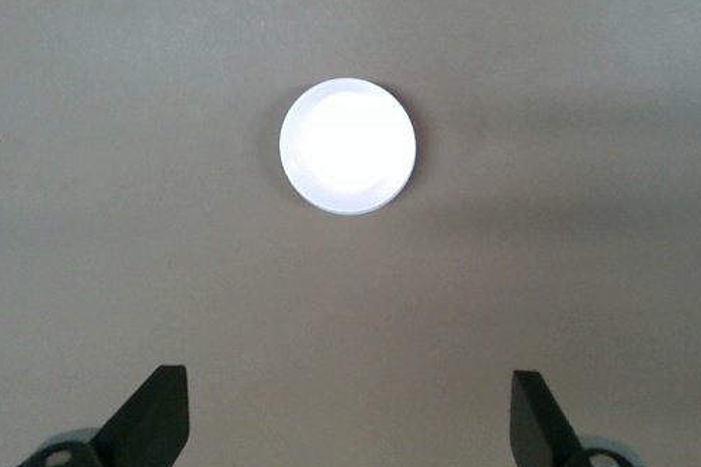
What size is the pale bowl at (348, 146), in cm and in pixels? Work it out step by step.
Physical size ~ 12.7 cm
Edge pixels: (278, 146), (416, 146)
Size in the image = 416 - 278 = 138 px
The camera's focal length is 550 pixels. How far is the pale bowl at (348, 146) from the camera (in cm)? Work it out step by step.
Distance from the camera = focal length * physical size / size in the image = 550 * 12.7 / 138 = 50.6 cm
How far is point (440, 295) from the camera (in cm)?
55.0
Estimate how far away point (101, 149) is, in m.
0.529
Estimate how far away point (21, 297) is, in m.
0.560
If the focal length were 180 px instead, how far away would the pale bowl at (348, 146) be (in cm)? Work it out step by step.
Distance from the camera = focal length * physical size / size in the image = 180 * 12.7 / 138 = 16.6 cm
